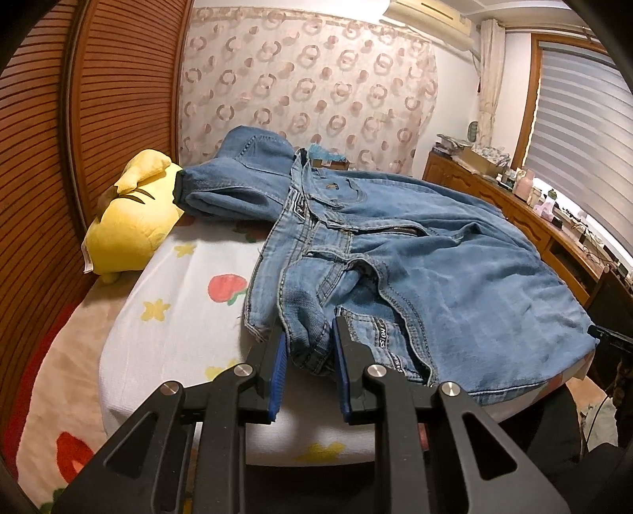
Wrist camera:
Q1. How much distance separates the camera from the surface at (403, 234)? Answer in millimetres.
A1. 262 millimetres.

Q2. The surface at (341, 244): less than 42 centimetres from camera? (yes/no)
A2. Yes.

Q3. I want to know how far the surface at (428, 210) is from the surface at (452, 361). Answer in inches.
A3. 11 inches.

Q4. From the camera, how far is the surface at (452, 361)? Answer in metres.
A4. 0.13 metres.

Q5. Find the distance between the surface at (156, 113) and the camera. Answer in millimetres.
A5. 705 millimetres.

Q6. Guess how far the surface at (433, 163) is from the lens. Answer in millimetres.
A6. 1922 millimetres.

